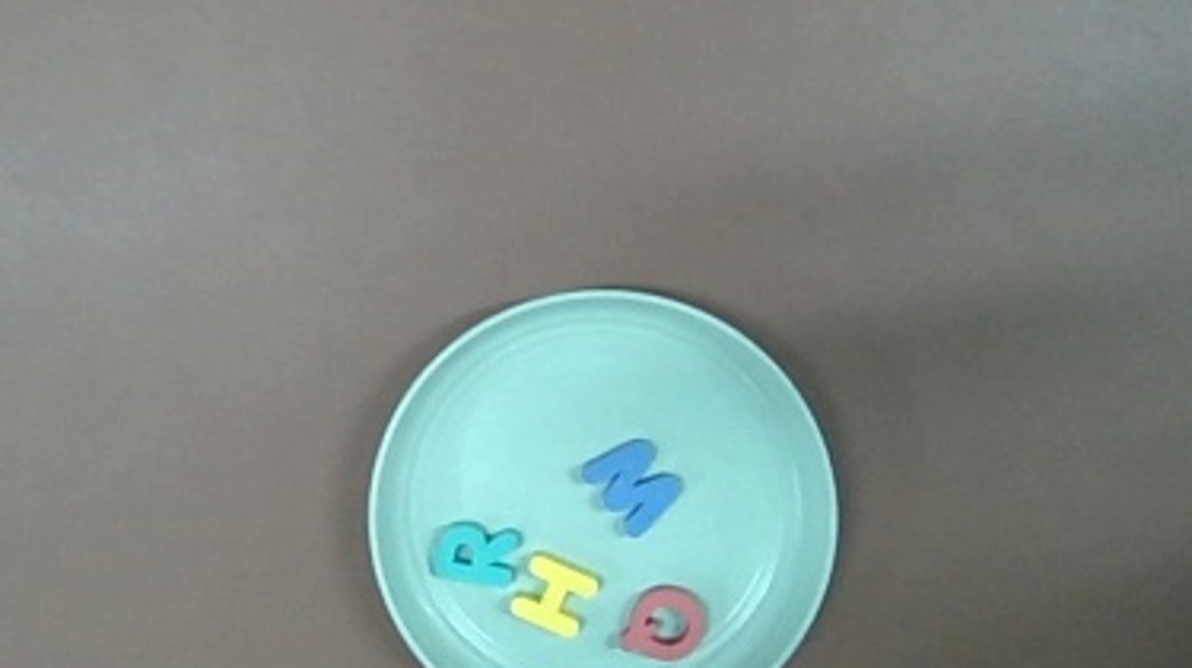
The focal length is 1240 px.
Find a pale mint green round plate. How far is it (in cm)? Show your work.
Location: (716, 469)
Opposite edges: (414, 647), (789, 385)
Size in pixels = sqrt((789 - 414)**2 + (647 - 385)**2) = 457 px
Actual size ~ 19.9 cm
Distance = focal length * actual size / size in pixels = 1240 * 19.9 / 457 = 54.0 cm
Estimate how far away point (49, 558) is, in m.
0.56
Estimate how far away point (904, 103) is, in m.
0.53
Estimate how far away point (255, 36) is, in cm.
54.3
